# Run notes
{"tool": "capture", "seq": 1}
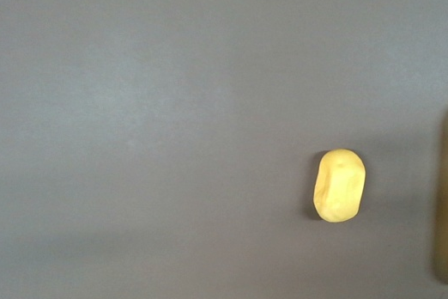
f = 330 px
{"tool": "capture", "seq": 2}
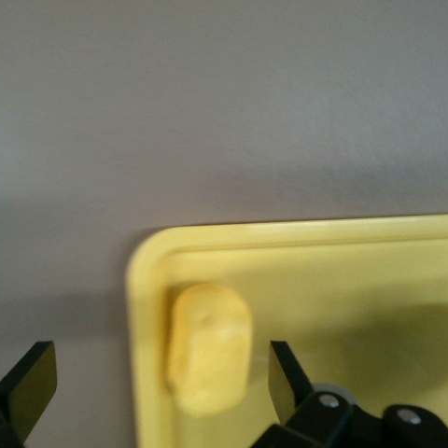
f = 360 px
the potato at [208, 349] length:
9 cm.
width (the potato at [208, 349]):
6 cm.
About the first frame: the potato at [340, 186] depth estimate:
42 cm.
